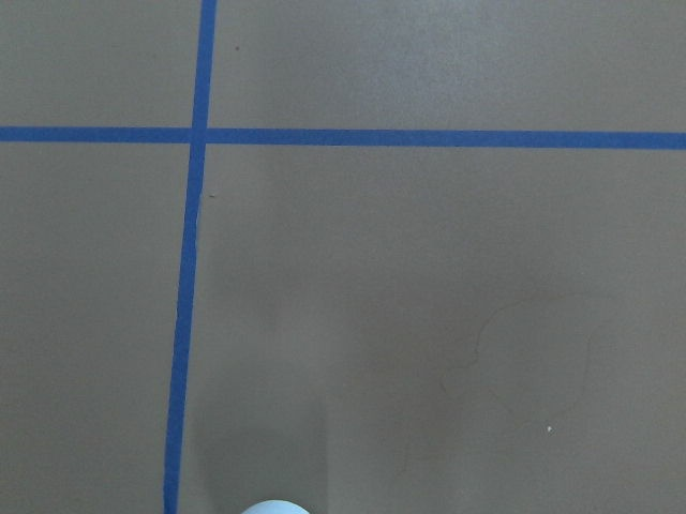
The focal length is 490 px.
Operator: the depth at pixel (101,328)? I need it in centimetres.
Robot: I'd estimate 30.5 centimetres.
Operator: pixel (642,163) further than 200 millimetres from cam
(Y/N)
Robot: Y
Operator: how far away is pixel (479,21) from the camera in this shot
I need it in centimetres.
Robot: Maybe 30.1 centimetres.
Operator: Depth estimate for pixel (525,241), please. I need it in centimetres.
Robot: Pixel (525,241) sits about 28.8 centimetres away.
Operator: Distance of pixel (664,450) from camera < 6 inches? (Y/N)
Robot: N
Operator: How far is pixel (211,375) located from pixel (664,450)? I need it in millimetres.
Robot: 260 millimetres or so.
